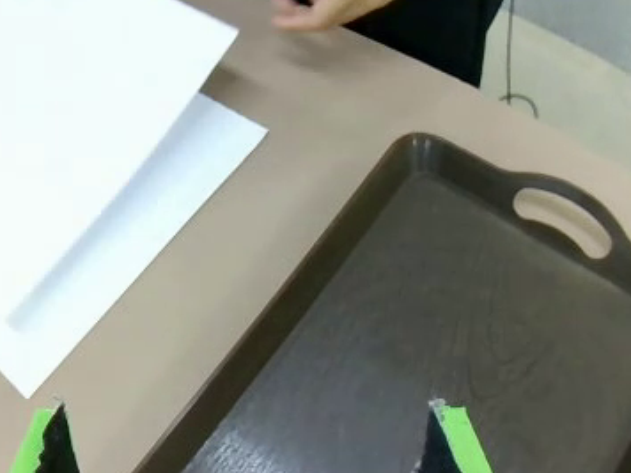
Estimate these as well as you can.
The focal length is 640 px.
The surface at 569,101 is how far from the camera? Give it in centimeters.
I'd say 162.9 cm.
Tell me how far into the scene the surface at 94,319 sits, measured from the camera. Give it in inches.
Depth: 18.5 in.
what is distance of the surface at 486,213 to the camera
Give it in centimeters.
It's about 48.7 cm away.
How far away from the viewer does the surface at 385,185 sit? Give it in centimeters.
Its depth is about 49.0 cm.
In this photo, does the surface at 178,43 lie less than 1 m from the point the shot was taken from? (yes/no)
yes
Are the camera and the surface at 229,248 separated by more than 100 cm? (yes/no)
no
